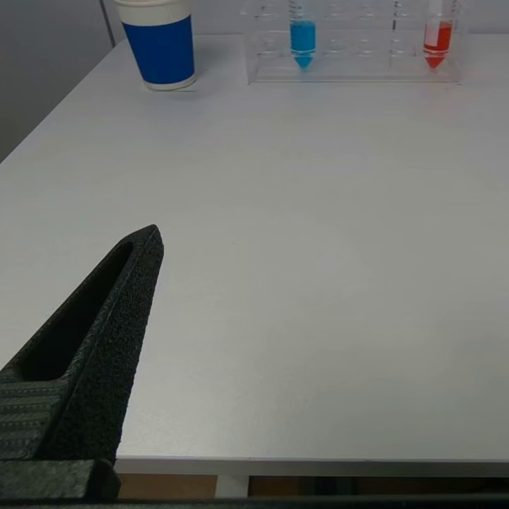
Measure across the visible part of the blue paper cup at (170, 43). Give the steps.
Actual size ≈ 6.6 cm
Edge pixels: (130, 46), (193, 42)
Apparent size = √((193 − 130)² + (46 − 42)²) = 63 px
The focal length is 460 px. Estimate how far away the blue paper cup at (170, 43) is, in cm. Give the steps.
Distance from the camera = focal length × actual size / apparent size = 460 × 6.6 / 63 = 48.2 cm
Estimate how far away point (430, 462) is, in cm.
20.8
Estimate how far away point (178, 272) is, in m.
0.299
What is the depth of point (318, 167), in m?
0.390
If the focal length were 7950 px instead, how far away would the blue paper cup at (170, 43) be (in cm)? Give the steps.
Distance from the camera = focal length × actual size / apparent size = 7950 × 6.6 / 63 = 832.9 cm
